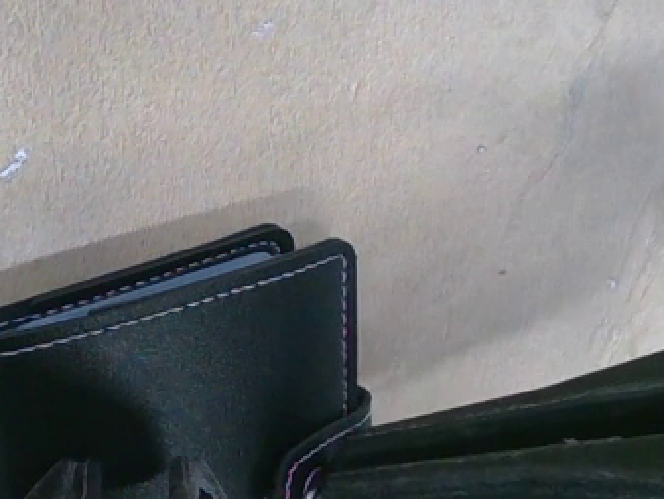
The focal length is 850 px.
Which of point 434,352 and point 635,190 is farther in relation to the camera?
point 635,190

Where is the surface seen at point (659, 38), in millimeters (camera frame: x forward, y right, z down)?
(252, 85, -56)

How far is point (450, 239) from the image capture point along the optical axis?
8.47 inches

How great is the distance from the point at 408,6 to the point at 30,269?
0.097 metres

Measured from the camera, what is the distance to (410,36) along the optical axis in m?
0.190

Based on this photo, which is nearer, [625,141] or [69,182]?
[69,182]

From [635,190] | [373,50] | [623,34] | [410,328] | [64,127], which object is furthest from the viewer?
[635,190]

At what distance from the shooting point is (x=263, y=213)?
0.570ft

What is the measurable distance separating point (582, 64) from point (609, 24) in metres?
0.013

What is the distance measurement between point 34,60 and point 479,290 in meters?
0.133

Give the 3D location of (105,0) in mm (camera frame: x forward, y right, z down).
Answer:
(141, -38, -41)

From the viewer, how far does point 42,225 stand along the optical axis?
14.1cm

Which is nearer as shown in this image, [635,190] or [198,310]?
[198,310]

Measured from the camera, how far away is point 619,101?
248mm

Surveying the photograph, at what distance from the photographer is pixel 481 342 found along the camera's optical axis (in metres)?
0.234

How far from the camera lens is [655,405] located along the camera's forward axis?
14.9 centimetres

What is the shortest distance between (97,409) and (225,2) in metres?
0.077

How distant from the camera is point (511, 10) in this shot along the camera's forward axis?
0.209 metres

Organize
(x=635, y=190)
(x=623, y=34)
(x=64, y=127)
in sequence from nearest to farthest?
1. (x=64, y=127)
2. (x=623, y=34)
3. (x=635, y=190)

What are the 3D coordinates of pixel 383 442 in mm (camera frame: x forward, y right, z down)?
(166, 9, 37)

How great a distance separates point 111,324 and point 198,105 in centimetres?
4.4

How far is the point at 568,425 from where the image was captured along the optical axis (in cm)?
15.3

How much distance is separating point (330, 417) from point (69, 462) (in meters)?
0.062
